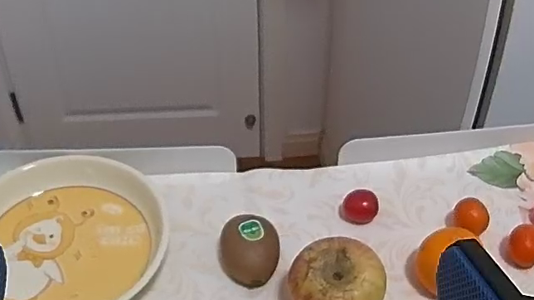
Q1. Jaw opening for the kiwi?
A) 4.8 cm B) 2.7 cm
A1. A

Q2. nearer the camera? the large russet apple at x=335, y=276 or the bowl
A) the bowl B) the large russet apple
A2. B

